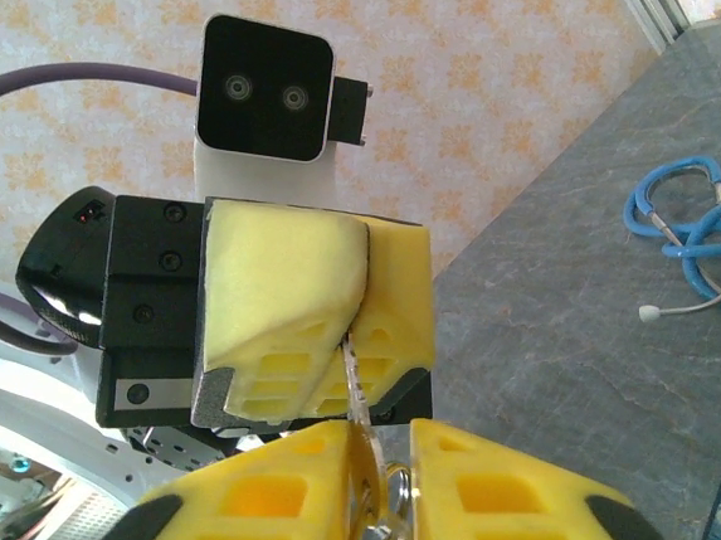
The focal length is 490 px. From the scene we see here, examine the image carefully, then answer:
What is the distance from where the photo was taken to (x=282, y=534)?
5.9 cm

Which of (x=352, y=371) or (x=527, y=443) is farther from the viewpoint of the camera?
(x=527, y=443)

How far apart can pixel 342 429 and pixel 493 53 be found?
0.691 metres

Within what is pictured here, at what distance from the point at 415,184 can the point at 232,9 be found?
32.7 cm

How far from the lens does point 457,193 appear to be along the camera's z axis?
0.719 meters

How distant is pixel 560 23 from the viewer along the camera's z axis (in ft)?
2.176

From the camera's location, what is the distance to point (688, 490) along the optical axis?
0.885 feet

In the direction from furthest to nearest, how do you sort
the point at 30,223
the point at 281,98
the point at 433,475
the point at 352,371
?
the point at 30,223 > the point at 281,98 > the point at 352,371 > the point at 433,475

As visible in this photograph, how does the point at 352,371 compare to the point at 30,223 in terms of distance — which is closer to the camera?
the point at 352,371

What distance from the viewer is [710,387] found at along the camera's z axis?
0.297 meters

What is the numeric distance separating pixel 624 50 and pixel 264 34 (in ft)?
2.356

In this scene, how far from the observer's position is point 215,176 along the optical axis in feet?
0.522

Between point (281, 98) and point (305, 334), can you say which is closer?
point (305, 334)

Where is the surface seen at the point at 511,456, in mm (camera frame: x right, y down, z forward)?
(23, 28, 75)

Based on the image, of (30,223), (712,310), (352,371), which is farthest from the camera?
(30,223)

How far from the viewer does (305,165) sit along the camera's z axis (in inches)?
6.61

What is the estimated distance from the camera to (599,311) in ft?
1.336

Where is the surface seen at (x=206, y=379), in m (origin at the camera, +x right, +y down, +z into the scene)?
(-0.030, 0.021, 0.098)

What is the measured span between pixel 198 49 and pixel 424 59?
292mm

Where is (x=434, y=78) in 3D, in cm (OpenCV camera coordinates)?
(10.2, -26.2, 66.3)

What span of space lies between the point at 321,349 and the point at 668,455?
292 mm

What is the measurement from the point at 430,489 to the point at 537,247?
511 millimetres

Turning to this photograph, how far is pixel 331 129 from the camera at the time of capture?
0.555ft
